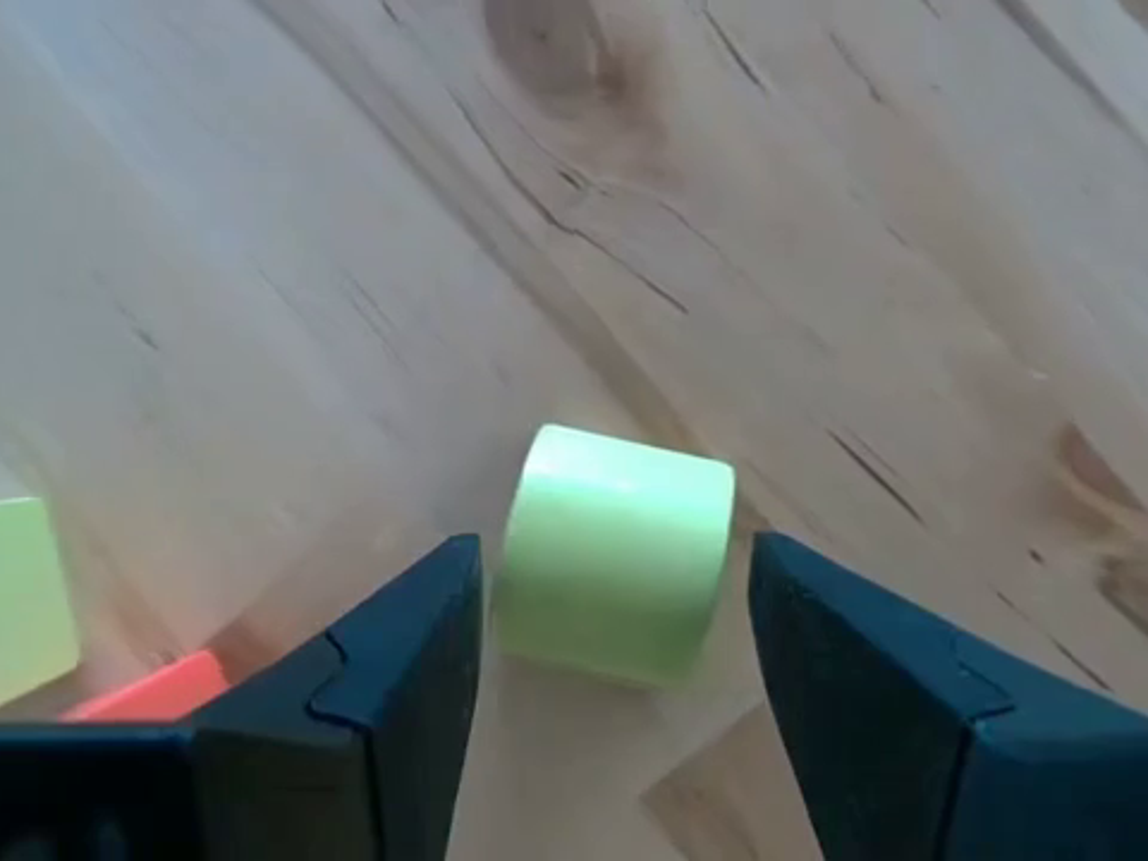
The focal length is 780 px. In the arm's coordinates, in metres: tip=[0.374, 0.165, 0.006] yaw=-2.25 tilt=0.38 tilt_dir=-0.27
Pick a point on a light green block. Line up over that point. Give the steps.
Light green block: at (608, 508)
Spot straight below the gripper: (625, 564)
Gap right in the image ≈ -0.002 m
Gap up in the image ≈ 0.009 m
Image right, in the arm's axes = (cos(yaw), sin(yaw)) = (cos(-2.25), sin(-2.25)) = (-0.628, -0.778)
Image up, in the arm's axes = (-sin(yaw), cos(yaw)) = (0.778, -0.628)
Move = gap right × image right + gap up × image up = -0.002 × (-0.628, -0.778) + 0.009 × (0.778, -0.628) = (0.008, -0.004) m
Target = tip + move = (0.374, 0.165) + (0.008, -0.004) = (0.382, 0.161) m
Distance to move = √(0.008² + (-0.004)²) = 0.009 m
Lined up before the move (within 0.02 m)? 0.009 < 0.02, so yes
